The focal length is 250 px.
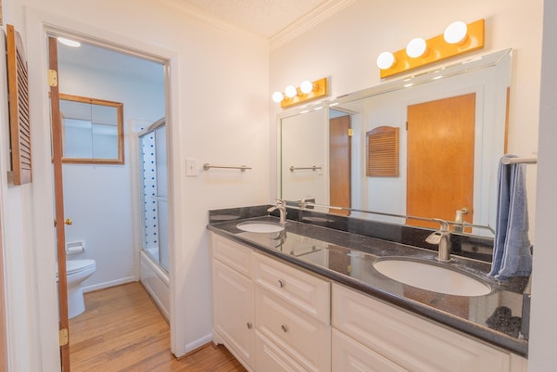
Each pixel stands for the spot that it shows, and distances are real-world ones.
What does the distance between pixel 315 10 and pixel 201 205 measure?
1.53 meters

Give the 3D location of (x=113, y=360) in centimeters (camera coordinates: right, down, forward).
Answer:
(-108, 114, 166)

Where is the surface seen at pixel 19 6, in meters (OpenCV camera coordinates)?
(-1.21, -0.84, 1.19)

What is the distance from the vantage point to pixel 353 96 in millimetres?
1543

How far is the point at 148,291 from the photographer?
2.54 meters

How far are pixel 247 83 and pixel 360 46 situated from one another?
2.97 feet

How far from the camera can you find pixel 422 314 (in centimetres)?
71

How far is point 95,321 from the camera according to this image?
208 centimetres

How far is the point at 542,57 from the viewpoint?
1.31 ft

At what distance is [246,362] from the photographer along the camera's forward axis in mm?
1484

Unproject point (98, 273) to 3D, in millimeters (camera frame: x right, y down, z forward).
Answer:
(-1857, 900, 2617)

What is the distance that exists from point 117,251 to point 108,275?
0.25 m

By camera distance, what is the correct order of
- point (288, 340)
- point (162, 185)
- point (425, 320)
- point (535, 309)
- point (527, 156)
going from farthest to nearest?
point (162, 185), point (288, 340), point (527, 156), point (425, 320), point (535, 309)

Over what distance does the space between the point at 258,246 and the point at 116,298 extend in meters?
2.00

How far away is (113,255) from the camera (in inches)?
106

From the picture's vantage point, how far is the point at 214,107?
184cm

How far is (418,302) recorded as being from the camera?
0.72 m

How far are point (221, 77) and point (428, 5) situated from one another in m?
1.33

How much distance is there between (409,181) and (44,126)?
1.88 m

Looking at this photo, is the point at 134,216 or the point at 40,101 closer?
the point at 40,101

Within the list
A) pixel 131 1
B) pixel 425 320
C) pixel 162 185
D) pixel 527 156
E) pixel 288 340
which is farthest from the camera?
pixel 162 185

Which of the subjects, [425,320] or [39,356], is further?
[39,356]
